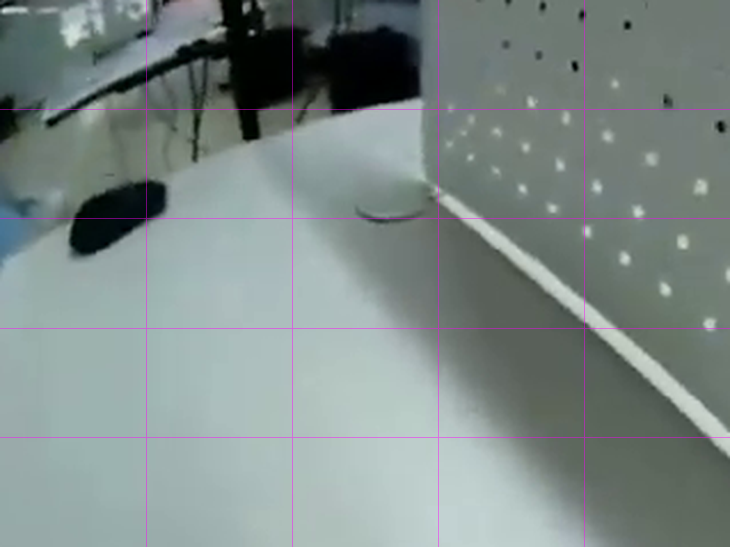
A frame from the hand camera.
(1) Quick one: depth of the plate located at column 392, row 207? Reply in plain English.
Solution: It's roughly 35.3 centimetres from the lens.
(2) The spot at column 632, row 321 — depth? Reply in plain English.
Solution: I'd estimate 20.6 centimetres.
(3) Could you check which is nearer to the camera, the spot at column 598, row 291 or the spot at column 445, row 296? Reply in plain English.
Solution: It looks like the spot at column 598, row 291 is nearer.
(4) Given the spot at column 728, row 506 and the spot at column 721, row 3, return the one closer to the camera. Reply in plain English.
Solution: The spot at column 721, row 3 is closer.
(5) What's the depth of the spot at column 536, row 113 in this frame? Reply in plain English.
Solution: Around 22.7 centimetres.
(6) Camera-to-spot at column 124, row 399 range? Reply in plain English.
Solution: 23.9 centimetres or so.
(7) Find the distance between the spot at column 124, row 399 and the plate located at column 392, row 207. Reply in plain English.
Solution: About 22.0 centimetres apart.
